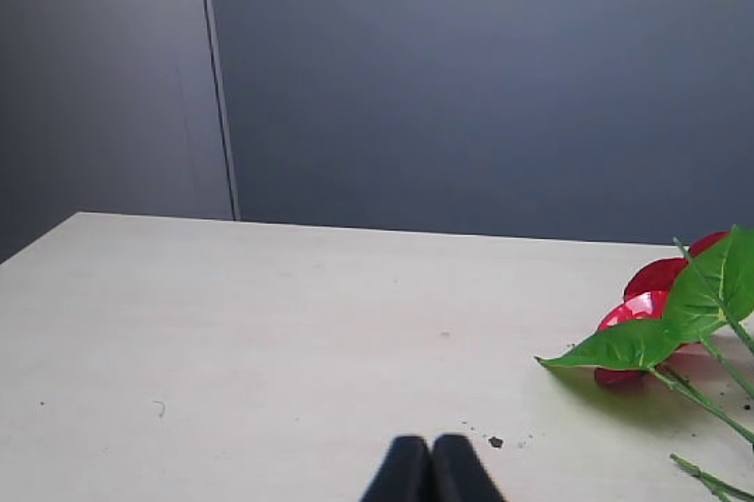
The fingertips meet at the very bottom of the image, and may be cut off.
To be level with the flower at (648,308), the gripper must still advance 34.3 cm.
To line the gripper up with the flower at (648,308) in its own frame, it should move 15.4 cm right and 9.7 cm down.
